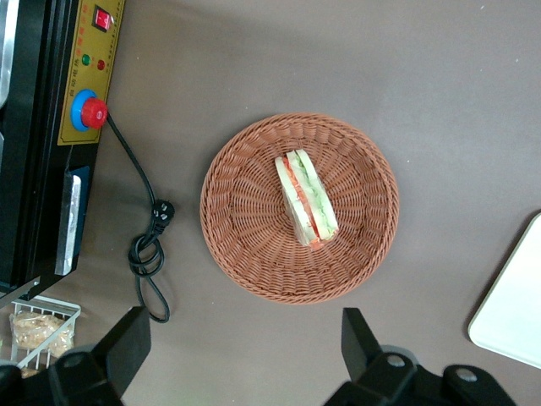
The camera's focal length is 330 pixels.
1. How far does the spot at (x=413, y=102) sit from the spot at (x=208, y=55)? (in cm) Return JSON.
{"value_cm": 32.0}
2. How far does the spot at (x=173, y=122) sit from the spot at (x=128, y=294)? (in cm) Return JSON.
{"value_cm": 32.0}
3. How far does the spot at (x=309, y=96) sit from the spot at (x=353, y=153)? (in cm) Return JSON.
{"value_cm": 11.2}
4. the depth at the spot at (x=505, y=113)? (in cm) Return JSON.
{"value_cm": 49.5}
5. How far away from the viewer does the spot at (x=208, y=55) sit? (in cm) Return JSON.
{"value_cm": 49.5}
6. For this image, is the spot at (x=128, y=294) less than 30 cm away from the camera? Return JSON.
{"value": false}
